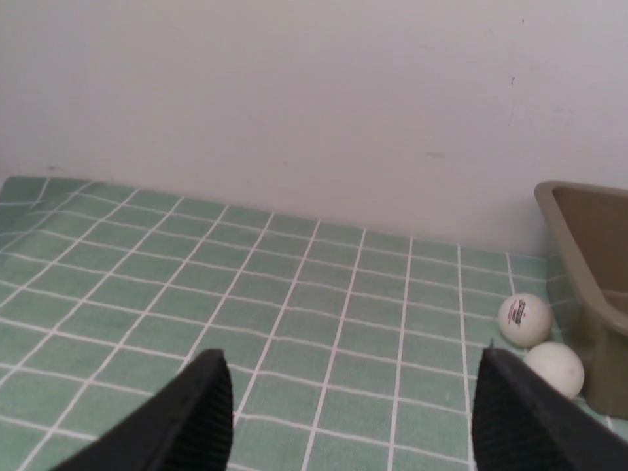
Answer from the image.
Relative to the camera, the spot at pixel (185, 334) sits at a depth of 42.5 centimetres.
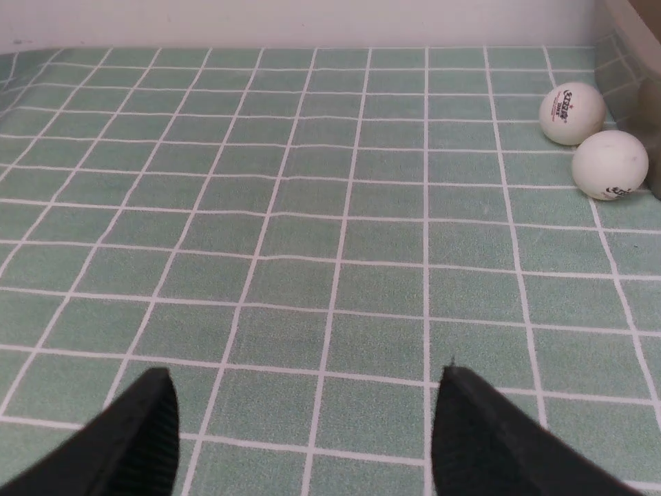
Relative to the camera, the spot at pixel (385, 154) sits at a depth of 42.5 centimetres.
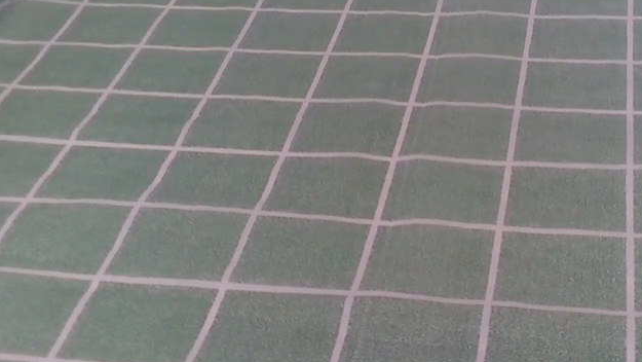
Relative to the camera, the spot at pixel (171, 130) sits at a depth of 41.6 centimetres.
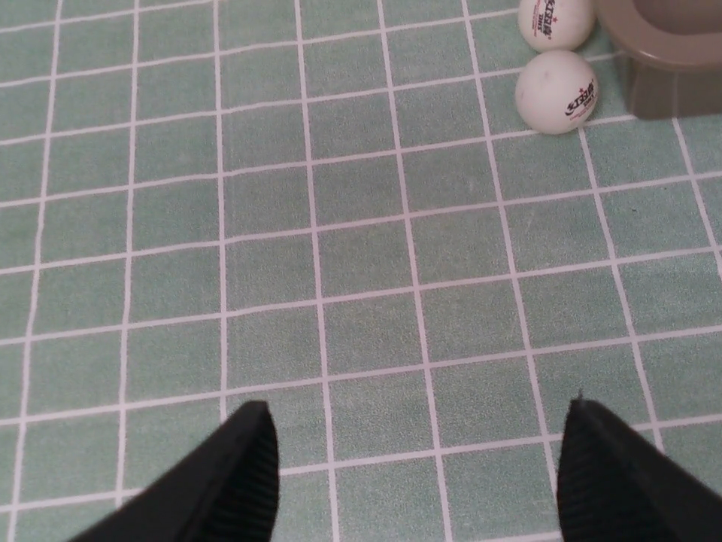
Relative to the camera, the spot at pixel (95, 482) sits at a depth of 31.2 centimetres.
